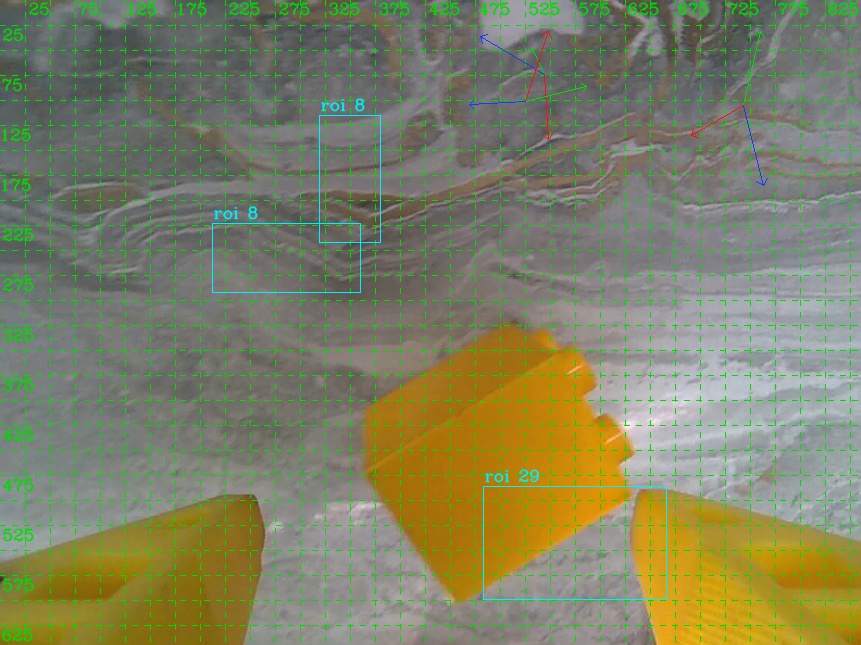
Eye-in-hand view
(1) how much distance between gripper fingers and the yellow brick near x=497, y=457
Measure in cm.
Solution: 1.5 cm
